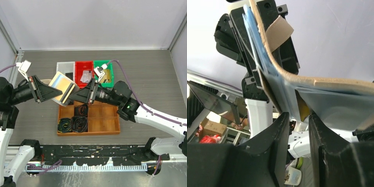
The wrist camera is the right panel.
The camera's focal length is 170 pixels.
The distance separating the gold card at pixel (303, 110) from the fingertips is 10 millimeters.
